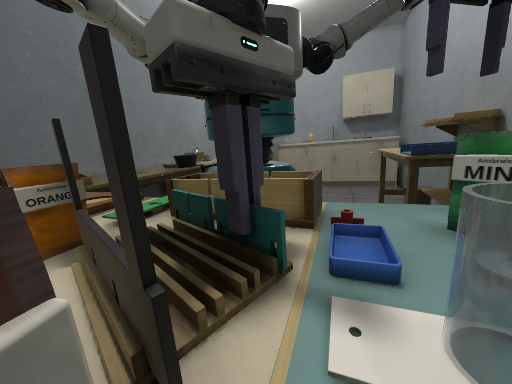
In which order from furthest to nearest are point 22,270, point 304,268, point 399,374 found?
point 304,268, point 399,374, point 22,270

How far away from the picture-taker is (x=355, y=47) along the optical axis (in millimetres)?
3944

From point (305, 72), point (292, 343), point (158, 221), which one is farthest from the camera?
point (305, 72)

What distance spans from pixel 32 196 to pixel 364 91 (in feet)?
14.831

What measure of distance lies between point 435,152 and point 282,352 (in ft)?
4.911

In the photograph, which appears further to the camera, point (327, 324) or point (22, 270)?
point (327, 324)

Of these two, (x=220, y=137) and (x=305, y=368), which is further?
(x=220, y=137)

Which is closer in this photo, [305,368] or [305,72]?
[305,368]

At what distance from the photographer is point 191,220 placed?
0.297m

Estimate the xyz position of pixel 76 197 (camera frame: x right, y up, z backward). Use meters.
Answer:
(-0.203, -0.006, -0.239)

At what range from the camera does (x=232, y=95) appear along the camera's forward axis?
0.175 m

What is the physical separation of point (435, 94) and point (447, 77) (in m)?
0.296

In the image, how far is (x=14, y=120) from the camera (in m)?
1.106

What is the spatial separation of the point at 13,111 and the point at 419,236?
1.756 m

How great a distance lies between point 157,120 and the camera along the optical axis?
1.970m

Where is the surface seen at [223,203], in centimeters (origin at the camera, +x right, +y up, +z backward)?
(-3.6, -1.3, -23.6)

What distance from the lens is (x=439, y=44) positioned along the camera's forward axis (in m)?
0.369

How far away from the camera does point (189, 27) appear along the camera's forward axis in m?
0.134

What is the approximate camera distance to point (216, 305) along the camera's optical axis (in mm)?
146

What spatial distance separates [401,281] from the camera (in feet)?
0.603

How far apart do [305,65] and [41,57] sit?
1523 millimetres

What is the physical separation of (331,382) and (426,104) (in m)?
3.572

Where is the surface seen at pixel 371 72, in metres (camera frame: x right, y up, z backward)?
(2.005, 2.075, -3.671)
